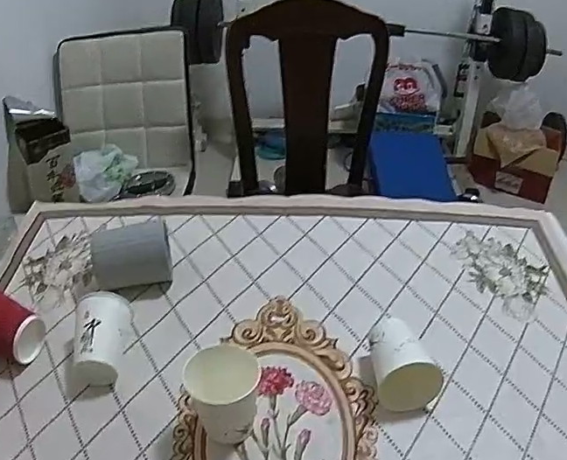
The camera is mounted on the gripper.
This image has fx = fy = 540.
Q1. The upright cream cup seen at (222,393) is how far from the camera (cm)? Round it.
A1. Depth: 48 centimeters.

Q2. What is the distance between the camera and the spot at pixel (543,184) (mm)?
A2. I'd say 2224 millimeters.

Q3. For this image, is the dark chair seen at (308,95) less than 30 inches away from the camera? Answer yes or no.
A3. No

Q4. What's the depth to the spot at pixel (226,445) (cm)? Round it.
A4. I'd estimate 52 centimeters.

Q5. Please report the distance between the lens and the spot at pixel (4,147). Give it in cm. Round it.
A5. Maybe 124 centimeters.

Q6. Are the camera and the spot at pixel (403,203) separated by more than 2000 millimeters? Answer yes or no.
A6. No

